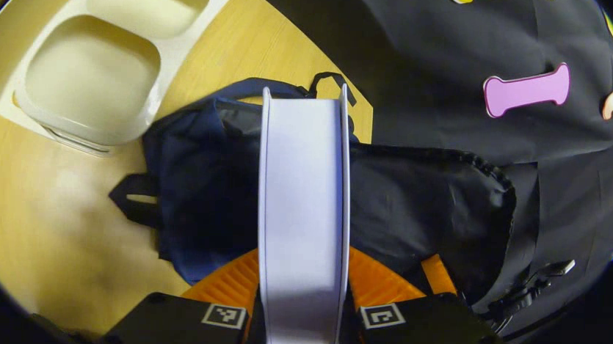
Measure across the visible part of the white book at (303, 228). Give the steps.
Real size ≈ 4.3 cm
Endpoints: (258, 228), (348, 228)
Size in pixels = 348 - 258 = 90 px
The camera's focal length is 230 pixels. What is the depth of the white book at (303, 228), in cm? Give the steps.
Depth = focal length × real size / size in pixels = 230 × 4.3 / 90 = 11.0 cm
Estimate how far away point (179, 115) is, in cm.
23.1
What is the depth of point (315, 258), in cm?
10.1
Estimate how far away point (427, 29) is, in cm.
35.9
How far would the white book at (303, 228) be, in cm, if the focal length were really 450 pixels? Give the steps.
Depth = focal length × real size / size in pixels = 450 × 4.3 / 90 = 21.5 cm
